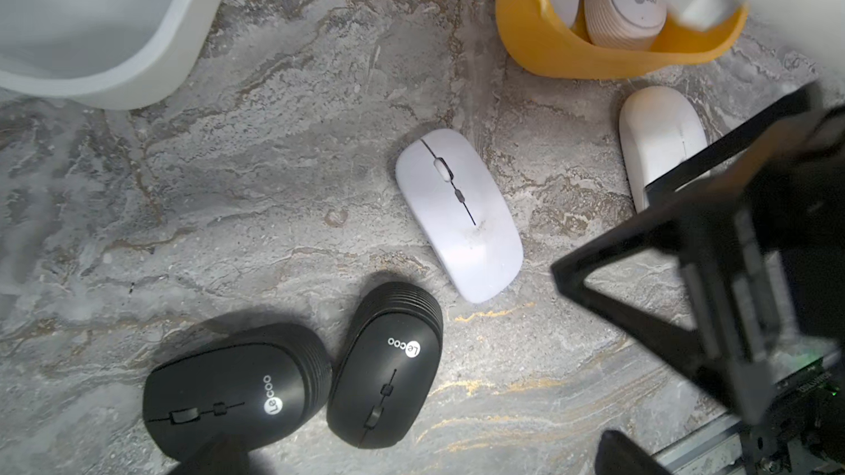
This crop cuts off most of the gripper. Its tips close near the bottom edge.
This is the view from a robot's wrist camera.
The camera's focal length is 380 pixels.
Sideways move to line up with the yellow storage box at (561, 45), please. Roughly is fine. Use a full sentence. The off-center distance of the yellow storage box at (561, 45) from the gripper centerline is 3 in to the right.
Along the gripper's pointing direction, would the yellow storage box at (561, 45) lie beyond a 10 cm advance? Yes.
